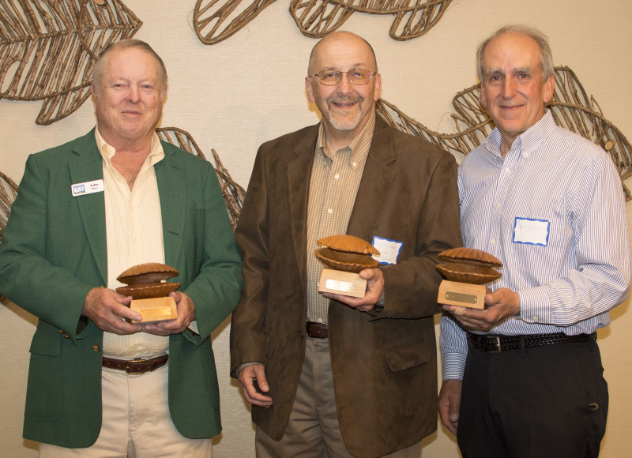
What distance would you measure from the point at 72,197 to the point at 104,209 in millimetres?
147

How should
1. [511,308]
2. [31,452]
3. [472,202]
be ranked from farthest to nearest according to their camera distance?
1. [31,452]
2. [472,202]
3. [511,308]

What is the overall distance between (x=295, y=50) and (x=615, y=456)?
10.7ft

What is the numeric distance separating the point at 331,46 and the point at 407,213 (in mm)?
814

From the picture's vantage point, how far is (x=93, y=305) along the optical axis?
2.03 m

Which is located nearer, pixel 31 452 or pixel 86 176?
pixel 86 176

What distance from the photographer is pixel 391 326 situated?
2260 mm

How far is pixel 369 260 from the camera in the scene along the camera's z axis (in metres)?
2.04

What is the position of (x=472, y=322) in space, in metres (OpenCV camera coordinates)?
(0.60, 0.36, 2.10)

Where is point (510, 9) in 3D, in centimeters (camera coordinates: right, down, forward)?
(121, -137, 342)

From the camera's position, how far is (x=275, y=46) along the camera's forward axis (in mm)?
3344

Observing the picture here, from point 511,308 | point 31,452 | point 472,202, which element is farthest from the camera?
point 31,452

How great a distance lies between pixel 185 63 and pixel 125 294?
6.01 ft

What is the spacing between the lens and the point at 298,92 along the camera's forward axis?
3387 mm

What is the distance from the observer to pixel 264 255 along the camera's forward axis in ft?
8.18

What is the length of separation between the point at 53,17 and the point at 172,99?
817mm

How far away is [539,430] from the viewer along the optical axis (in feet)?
6.93

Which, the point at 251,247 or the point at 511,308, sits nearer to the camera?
the point at 511,308

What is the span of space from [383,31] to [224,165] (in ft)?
4.20

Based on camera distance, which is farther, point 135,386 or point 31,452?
point 31,452

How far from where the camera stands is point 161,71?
2.43m

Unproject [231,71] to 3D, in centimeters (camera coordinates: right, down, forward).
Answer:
(-51, -96, 334)

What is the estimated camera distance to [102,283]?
2.20m
